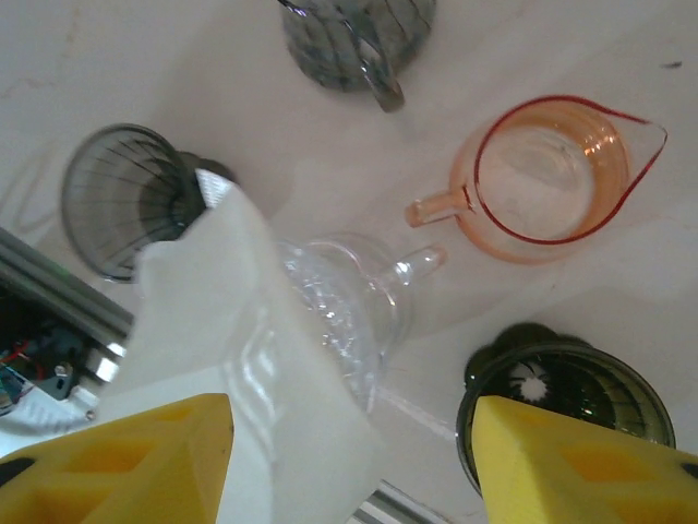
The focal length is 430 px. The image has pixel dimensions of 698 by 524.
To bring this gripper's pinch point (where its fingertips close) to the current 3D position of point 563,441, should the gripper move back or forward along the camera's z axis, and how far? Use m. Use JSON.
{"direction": "back", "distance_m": 0.024}

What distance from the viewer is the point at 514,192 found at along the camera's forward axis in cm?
29.9

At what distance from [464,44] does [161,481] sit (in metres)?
0.323

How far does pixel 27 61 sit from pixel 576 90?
47.2 cm

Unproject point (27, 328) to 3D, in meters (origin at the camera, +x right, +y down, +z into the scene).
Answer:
(-0.303, 0.063, 0.403)

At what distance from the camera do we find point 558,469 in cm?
6.2

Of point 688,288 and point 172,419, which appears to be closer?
point 172,419

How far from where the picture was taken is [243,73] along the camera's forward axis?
0.344 meters

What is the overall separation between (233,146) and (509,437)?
0.326 meters

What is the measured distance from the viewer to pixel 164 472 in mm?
63

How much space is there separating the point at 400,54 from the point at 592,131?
0.450ft

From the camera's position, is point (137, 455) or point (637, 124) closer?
point (137, 455)

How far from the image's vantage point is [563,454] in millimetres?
68

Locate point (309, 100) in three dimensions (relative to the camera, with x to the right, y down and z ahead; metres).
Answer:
(-0.029, -0.125, 0.332)

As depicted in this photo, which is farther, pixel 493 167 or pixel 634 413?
pixel 493 167

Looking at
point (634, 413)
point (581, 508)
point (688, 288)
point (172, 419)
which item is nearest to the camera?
point (581, 508)

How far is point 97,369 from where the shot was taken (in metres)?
0.397

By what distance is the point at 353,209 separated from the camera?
1.076 ft

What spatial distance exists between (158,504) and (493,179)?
289mm

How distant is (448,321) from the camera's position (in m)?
0.315

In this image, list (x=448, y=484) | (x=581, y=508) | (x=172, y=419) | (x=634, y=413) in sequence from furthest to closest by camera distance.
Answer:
(x=448, y=484) → (x=634, y=413) → (x=172, y=419) → (x=581, y=508)

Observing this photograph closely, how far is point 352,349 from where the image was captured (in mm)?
322

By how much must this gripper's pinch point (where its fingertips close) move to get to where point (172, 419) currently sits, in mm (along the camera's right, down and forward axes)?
(-33, -5, -16)

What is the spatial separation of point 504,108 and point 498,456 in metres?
0.273

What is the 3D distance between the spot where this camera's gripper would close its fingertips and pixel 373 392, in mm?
247

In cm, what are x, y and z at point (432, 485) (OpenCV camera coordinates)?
(6.5, 17.0, 32.4)

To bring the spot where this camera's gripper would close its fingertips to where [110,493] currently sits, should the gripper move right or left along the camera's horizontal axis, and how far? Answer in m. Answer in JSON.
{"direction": "left", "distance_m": 0.033}
